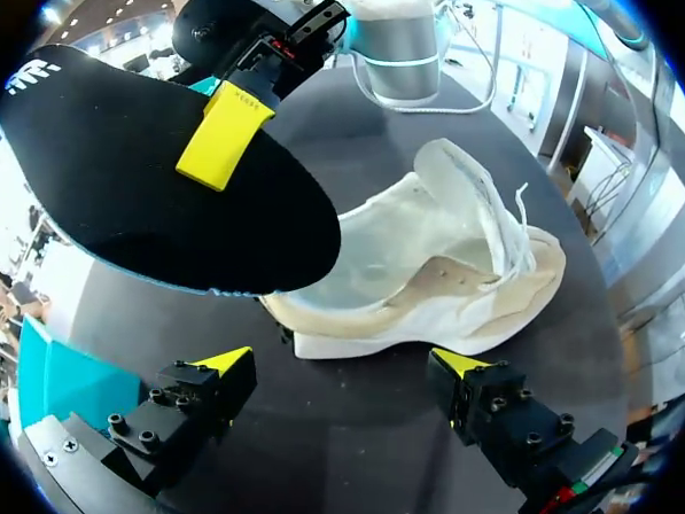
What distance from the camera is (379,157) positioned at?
1.169 feet

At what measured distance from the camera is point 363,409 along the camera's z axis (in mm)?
177

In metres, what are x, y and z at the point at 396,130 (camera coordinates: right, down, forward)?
(0.101, -0.237, 0.403)

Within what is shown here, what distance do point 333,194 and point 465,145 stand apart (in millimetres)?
264

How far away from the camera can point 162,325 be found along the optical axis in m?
0.238

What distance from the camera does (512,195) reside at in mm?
288

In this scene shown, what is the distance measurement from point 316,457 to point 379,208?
0.696 ft

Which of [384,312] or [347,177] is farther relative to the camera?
[347,177]

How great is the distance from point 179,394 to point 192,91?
11.7 centimetres

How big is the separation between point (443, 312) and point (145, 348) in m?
0.341

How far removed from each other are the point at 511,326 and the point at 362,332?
5.69 inches

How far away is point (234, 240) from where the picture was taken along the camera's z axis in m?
0.081

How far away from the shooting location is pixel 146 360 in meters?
0.212

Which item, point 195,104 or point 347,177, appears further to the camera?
point 347,177

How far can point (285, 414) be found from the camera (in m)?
0.179

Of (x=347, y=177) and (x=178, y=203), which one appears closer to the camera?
(x=178, y=203)

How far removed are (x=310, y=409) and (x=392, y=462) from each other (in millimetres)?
88

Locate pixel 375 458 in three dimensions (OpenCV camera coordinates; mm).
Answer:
(28, 168, 150)

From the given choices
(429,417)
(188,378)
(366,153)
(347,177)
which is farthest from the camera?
(366,153)

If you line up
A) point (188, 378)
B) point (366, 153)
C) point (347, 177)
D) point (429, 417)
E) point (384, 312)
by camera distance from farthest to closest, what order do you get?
point (366, 153), point (347, 177), point (429, 417), point (384, 312), point (188, 378)

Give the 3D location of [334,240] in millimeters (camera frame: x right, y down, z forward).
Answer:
(-4, -8, 121)

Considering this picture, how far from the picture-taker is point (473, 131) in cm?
39.2

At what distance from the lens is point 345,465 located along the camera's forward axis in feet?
0.488
